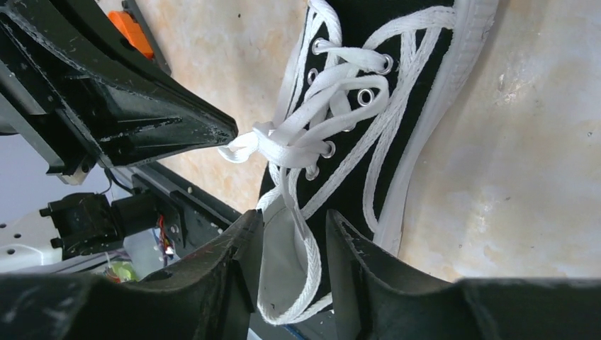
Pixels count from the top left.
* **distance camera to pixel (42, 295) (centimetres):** 3.2
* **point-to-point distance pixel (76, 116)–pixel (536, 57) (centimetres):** 23.0
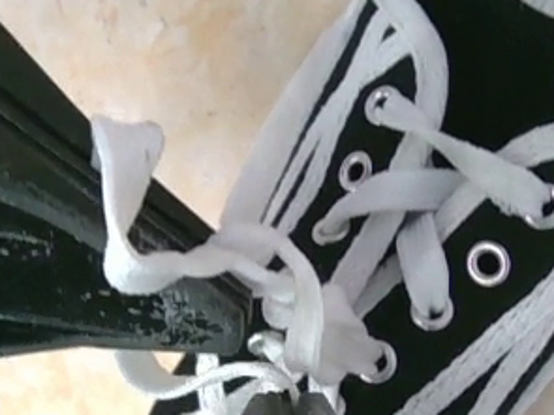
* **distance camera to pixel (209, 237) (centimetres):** 13.9
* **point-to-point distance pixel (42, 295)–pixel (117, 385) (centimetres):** 16.6
